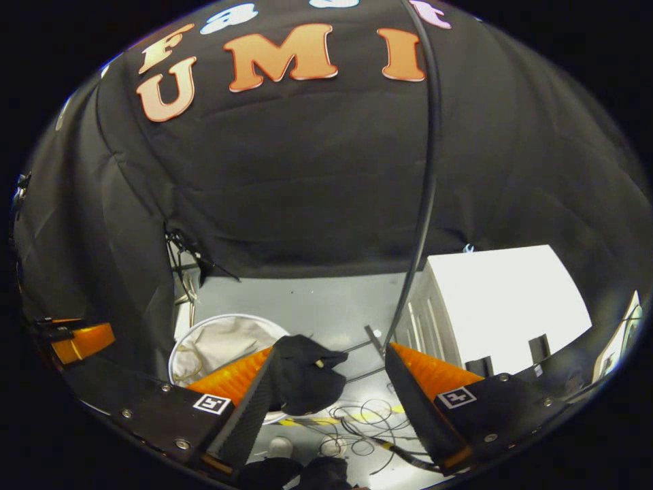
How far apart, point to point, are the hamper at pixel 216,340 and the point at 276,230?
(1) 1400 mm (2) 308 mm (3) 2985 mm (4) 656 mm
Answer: 4
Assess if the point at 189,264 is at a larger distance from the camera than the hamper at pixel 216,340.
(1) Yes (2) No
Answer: 1
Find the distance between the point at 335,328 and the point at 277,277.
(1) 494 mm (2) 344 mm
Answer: 1
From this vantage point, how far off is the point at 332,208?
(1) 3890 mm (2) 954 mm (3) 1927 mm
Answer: 2
